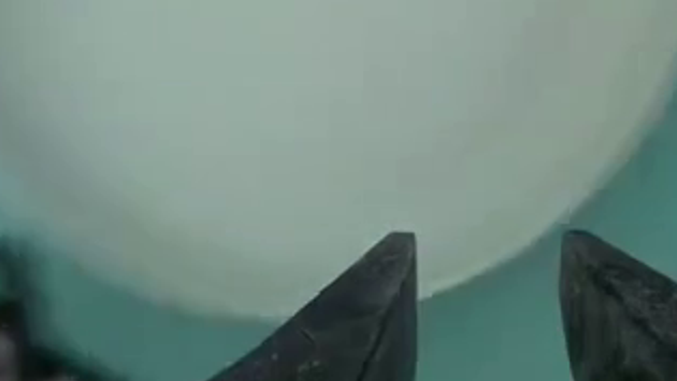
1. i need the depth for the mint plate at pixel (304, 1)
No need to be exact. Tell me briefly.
About 17 centimetres from the camera.
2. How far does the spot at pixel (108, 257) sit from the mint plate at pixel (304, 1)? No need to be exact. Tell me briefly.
Straight line: 9 centimetres.
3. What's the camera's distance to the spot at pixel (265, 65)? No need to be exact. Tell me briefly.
It's roughly 17 centimetres from the lens.
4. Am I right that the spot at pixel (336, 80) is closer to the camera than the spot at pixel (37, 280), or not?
yes
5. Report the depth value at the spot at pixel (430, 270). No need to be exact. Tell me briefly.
Close to 17 centimetres.
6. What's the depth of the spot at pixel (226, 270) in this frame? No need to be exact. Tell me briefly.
Roughly 18 centimetres from the viewpoint.
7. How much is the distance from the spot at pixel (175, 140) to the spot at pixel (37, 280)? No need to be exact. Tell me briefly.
It's about 6 centimetres.
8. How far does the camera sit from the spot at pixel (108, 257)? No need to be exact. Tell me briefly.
Estimated at 20 centimetres.
